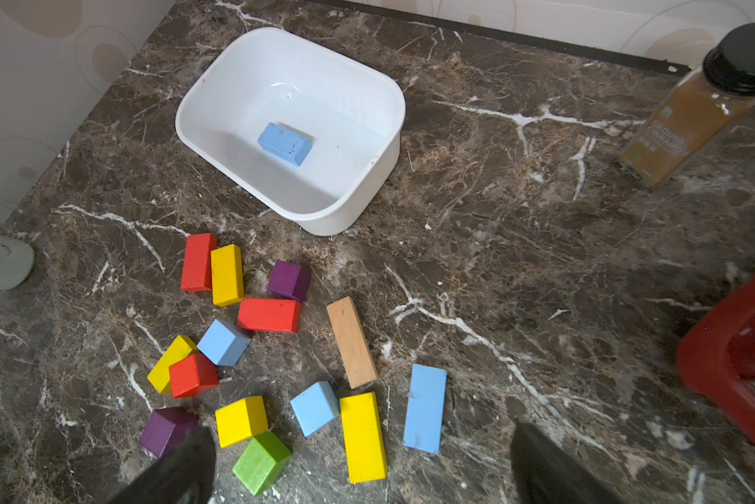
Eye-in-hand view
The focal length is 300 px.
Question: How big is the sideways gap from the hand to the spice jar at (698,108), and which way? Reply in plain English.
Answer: 0.237 m to the right to line up with the spice jar at (698,108).

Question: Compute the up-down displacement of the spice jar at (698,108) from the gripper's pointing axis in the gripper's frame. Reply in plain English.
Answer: Move 0.087 m up.

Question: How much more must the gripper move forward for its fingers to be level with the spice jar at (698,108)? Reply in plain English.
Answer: Roughly 0.178 m.

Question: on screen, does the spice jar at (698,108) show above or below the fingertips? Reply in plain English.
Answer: In the frame, the spice jar at (698,108) is above the fingertips.

